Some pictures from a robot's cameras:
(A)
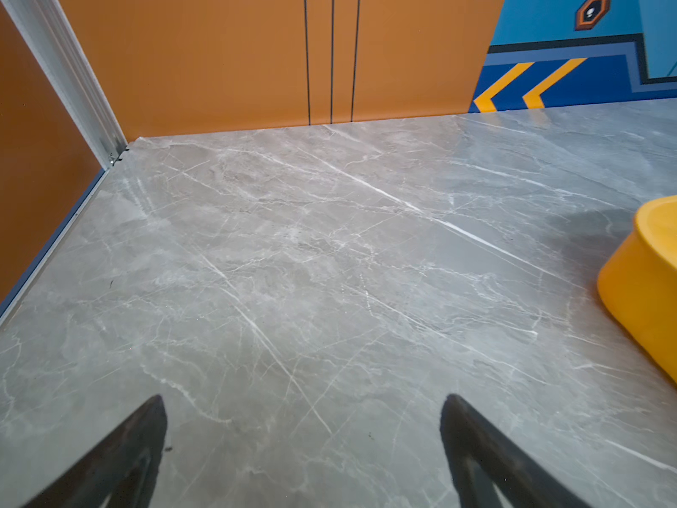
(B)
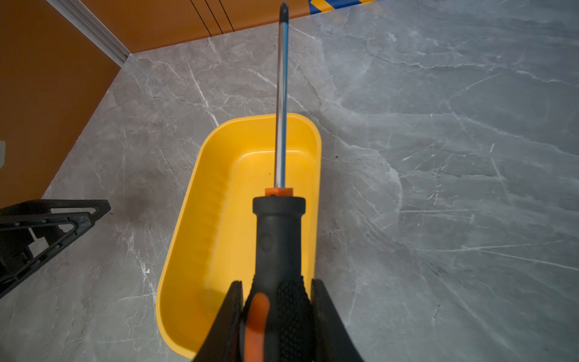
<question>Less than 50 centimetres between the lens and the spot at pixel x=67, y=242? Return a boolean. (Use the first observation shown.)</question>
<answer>True</answer>
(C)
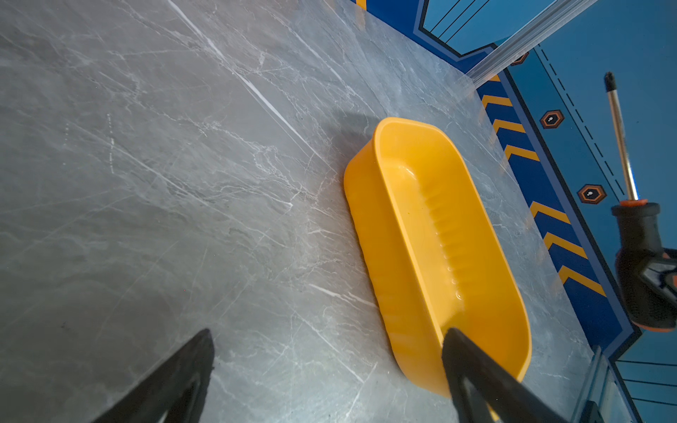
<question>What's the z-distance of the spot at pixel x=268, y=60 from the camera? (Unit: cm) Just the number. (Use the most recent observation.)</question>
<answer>25.4</answer>
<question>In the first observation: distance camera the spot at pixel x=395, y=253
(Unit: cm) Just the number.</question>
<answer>28.3</answer>
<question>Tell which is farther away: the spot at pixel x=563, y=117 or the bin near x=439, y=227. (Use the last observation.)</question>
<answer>spot at pixel x=563, y=117</answer>
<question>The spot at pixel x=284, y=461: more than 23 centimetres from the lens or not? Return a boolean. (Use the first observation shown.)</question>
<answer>False</answer>
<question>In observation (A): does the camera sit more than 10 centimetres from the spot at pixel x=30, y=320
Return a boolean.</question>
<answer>True</answer>
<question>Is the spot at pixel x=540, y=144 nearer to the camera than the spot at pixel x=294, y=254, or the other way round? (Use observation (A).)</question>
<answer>spot at pixel x=294, y=254</answer>
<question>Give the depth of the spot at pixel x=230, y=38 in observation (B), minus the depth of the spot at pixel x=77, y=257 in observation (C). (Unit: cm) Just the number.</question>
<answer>35.6</answer>
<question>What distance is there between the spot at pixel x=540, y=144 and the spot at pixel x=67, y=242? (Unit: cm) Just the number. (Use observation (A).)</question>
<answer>59.9</answer>
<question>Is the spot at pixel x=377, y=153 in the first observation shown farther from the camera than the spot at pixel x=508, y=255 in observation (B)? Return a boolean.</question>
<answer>True</answer>
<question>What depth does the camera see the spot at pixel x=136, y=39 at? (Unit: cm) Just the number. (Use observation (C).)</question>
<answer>18.3</answer>
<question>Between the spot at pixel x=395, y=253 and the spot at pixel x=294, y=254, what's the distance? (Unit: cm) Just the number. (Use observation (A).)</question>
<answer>9.7</answer>
